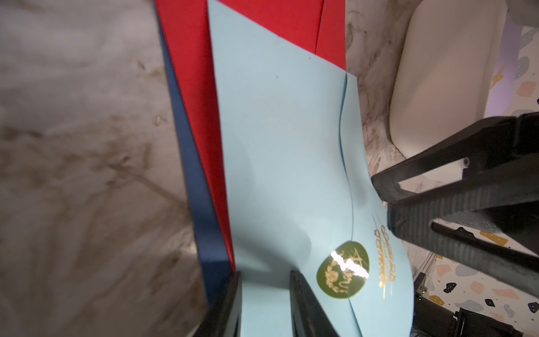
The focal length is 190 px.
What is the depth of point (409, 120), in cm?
17.3
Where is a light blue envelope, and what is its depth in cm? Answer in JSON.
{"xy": [283, 100], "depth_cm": 8.8}
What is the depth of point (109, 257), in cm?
6.2
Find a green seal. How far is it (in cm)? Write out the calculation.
Position in the image: (343, 270)
Endpoints: (326, 293), (365, 249)
Apparent span = sqrt((365 - 326)**2 + (293 - 249)**2) = 59 px
True span ~ 2.9 cm
Distance from the camera = focal length * true span / apparent span = 190 * 2.9 / 59 = 9.3 cm
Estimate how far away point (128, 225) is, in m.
0.064
